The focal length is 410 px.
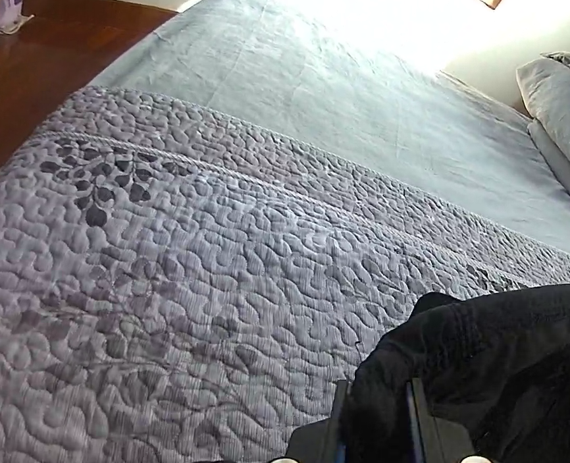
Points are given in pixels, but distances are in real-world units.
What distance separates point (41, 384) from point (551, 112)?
146.0cm

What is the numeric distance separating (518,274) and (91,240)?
63.5 cm

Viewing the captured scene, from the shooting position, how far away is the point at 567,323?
14.3cm

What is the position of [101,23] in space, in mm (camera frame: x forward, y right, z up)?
(1754, -1009, 1086)

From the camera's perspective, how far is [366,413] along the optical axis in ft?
0.368

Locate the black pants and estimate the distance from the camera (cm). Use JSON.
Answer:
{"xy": [562, 364], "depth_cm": 13.8}

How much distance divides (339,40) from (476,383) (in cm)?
118.6

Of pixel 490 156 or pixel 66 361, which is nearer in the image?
pixel 66 361

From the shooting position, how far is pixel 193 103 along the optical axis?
608mm

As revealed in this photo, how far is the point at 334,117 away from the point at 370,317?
47.3 centimetres

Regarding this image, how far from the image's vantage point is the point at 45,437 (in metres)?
0.219

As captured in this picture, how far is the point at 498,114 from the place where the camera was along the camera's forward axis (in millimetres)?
1264

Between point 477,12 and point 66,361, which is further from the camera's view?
point 477,12

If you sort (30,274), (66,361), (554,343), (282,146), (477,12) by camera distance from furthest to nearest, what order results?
(477,12) > (282,146) > (30,274) > (66,361) > (554,343)

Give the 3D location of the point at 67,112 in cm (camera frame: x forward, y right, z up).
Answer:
(50.4, -31.9, 17.5)

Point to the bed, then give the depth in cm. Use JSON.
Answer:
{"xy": [148, 299], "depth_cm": 33.6}

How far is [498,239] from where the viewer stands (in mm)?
671

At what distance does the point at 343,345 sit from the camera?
37.0 centimetres

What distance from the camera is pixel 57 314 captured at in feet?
0.959
